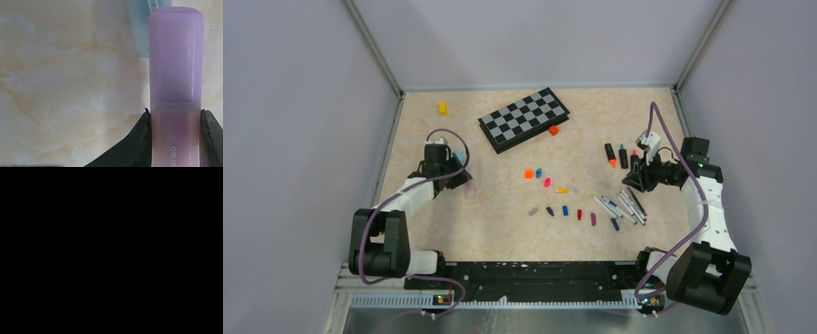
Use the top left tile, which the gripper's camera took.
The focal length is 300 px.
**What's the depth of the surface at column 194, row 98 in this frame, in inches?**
Around 5.2 in.

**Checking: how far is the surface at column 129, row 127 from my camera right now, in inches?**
Around 7.2 in.

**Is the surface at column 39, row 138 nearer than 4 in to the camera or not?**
No.

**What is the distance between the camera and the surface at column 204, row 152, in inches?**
Around 4.0 in.

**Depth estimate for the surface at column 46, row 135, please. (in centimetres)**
Around 17.4 cm.

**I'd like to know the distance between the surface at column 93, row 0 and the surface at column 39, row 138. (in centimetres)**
Around 7.9 cm.

